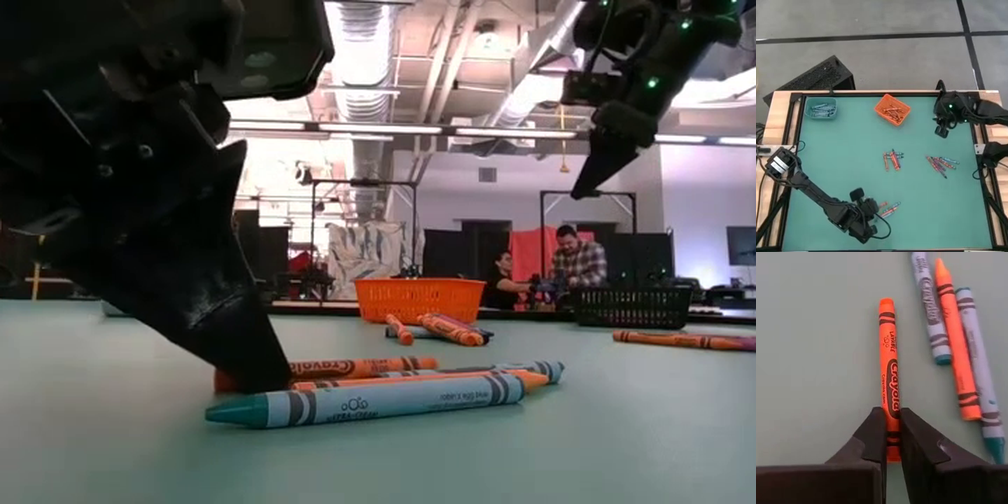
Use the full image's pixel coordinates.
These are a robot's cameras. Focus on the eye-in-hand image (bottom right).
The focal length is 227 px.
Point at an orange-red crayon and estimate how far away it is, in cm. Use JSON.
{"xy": [889, 370], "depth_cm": 10.6}
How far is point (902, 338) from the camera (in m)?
0.134
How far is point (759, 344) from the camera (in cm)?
13.9
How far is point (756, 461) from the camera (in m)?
0.124
